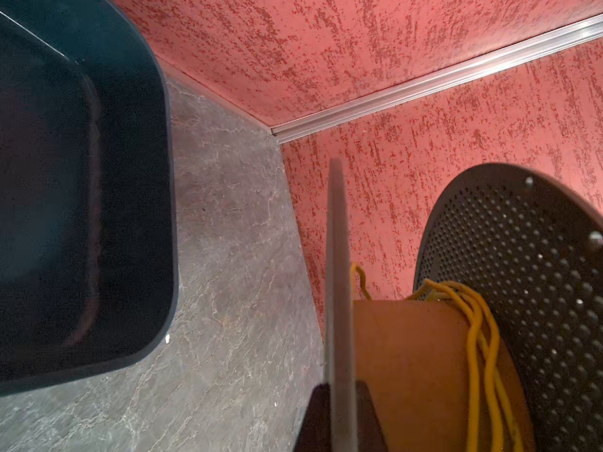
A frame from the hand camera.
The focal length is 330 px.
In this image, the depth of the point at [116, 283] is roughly 268 mm.
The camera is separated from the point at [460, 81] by 693 mm.
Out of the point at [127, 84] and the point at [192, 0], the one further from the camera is the point at [192, 0].
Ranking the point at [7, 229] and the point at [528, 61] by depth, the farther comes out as the point at [528, 61].
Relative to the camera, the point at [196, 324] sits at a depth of 374 mm.
